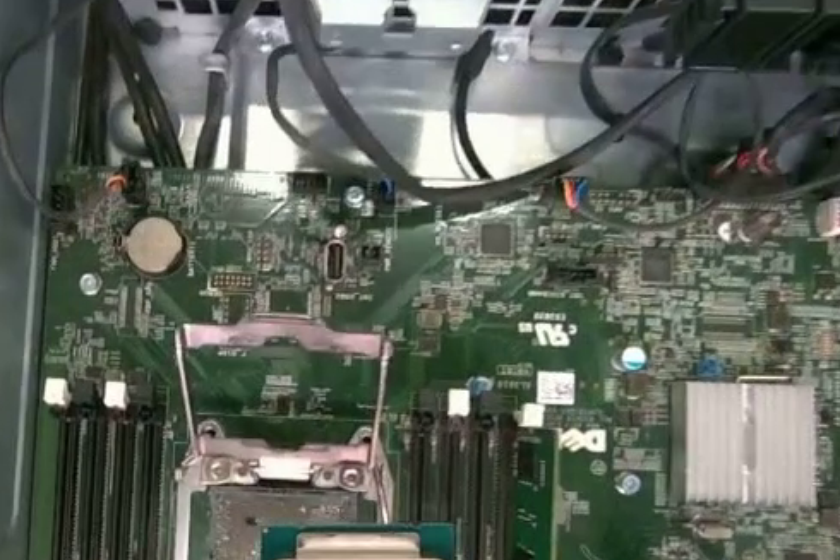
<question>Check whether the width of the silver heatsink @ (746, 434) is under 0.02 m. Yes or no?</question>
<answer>no</answer>
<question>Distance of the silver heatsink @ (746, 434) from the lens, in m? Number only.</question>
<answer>0.228</answer>
